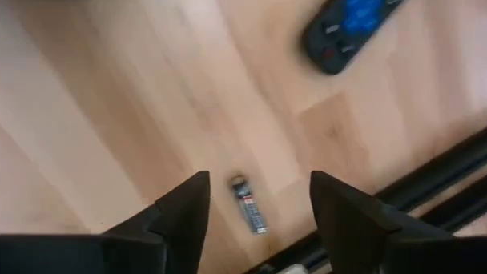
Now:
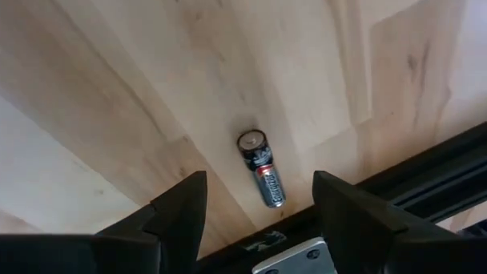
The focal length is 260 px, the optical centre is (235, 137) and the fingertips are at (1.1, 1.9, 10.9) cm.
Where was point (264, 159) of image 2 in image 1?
[246, 192]
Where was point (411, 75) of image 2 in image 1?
[334, 142]
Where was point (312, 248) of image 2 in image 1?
[294, 273]
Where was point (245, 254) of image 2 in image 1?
out of view
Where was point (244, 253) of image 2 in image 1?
out of view
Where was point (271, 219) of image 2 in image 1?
[262, 252]
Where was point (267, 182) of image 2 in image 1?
[249, 210]
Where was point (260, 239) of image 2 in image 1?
[255, 272]
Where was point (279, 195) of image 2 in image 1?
[260, 221]
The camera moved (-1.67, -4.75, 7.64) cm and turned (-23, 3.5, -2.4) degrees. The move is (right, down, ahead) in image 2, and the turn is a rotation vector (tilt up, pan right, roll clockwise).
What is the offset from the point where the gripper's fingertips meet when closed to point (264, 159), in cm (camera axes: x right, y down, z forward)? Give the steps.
Match in image 1: (246, 192)
Lens distortion: small
Corrected for the turn = (246, 192) rotated by (23, -3.5, 2.4) degrees = (230, 86)
Parallax in y = 86 − 159 = -73 px
Pixels from centre = 86 − 137 = -51 px
Depth = (focal length × move down − pixels from centre × move ahead) ÷ parallax = (260 × (-4.75) − (-51) × 7.64) ÷ (-73) = (-1235 − (-389.64)) ÷ (-73) = -845.36 ÷ (-73) = 11.6 cm
Right of the camera = (x − centre x) × depth ÷ focal length = (264 − 235) × 11.6 ÷ 260 = 1.3 cm
Down from the camera = (y − centre y) × depth ÷ focal length = (159 − 137) × 11.6 ÷ 260 = 1.0 cm
From the fingertips = (right, down, depth) − fingertips = (1.3, 1.0, 11.6) − (1.1, 1.9, 10.9) = (0.2, -0.9, 0.7) cm
Would closing now pinch that exact spot? maybe
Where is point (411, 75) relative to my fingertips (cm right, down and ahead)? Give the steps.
Match in image 1: (334, 142)
Lens distortion: small
Corrected for the turn = (334, 142) rotated by (23, -3.5, 2.4) degrees = (324, 38)
Parallax in x = 324 − 411 = -87 px
Pixels from centre = 324 − 235 = 89 px
Depth = (focal length × move right − pixels from centre × move ahead) ÷ parallax = (260 × (-1.67) − 89 × 7.64) ÷ (-87) = (-434.2 − 679.96) ÷ (-87) = -1114.16 ÷ (-87) = 12.8 cm
Right of the camera = (x − centre x) × depth ÷ focal length = (411 − 235) × 12.8 ÷ 260 = 8.7 cm
Down from the camera = (y − centre y) × depth ÷ focal length = (75 − 137) × 12.8 ÷ 260 = -3.1 cm
From the fingertips = (right, down, depth) − fingertips = (8.7, -3.1, 12.8) − (1.1, 1.9, 10.9) = (7.6, -5.0, 1.9) cm
Would closing now pinch that exact spot? no
